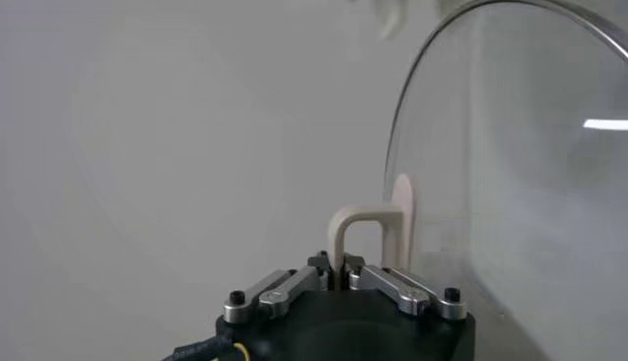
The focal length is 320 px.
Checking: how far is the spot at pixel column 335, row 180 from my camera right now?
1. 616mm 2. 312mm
1. 616mm
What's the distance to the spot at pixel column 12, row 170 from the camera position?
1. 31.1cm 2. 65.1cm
2. 65.1cm
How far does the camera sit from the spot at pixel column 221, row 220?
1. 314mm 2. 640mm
2. 640mm
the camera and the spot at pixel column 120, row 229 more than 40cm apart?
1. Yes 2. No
1. Yes
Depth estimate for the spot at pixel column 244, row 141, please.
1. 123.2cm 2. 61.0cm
2. 61.0cm
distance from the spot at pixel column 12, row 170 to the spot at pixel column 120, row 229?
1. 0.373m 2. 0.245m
2. 0.245m
